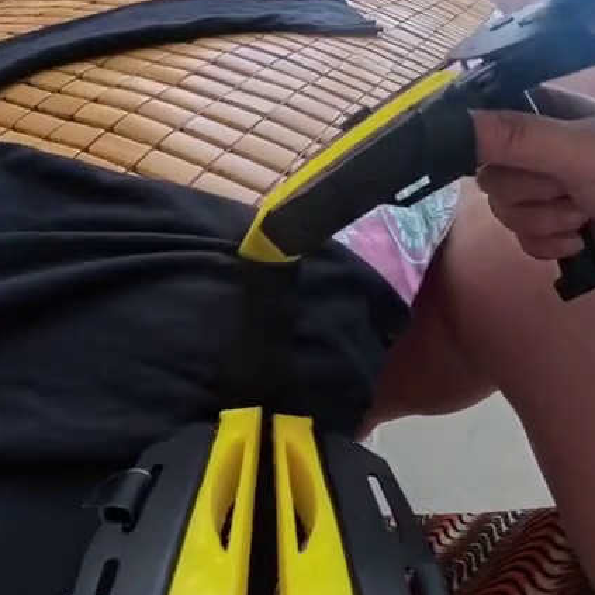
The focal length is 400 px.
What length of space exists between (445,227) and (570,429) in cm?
19.5

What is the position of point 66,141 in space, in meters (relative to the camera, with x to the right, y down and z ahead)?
(-0.166, -0.127, 0.264)

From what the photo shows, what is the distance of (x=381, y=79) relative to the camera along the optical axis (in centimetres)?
39.2

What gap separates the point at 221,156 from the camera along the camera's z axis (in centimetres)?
27.6

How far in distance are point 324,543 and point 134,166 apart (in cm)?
26.3

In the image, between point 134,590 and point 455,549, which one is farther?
point 455,549

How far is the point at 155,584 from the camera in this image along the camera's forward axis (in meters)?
0.055

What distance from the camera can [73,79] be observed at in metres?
0.312

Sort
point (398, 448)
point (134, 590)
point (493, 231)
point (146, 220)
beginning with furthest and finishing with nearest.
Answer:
point (398, 448) → point (493, 231) → point (146, 220) → point (134, 590)

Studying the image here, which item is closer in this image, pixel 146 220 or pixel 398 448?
pixel 146 220

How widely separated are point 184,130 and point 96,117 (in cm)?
7.5

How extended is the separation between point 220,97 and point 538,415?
1.159 feet

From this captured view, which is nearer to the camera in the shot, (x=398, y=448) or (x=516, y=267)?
(x=516, y=267)

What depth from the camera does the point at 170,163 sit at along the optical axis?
26.4cm

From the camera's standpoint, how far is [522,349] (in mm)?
272

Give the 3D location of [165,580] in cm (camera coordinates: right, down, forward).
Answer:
(-2.4, 5.0, 5.6)

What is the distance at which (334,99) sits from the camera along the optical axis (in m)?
0.348

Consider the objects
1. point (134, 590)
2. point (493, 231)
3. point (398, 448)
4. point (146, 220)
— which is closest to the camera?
point (134, 590)

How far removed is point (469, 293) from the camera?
0.315 metres

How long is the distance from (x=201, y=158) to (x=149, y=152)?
0.038m

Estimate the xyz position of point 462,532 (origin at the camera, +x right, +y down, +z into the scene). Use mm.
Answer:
(219, 285, 420)

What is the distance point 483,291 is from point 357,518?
0.880 feet

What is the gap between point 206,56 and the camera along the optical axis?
35.4 centimetres
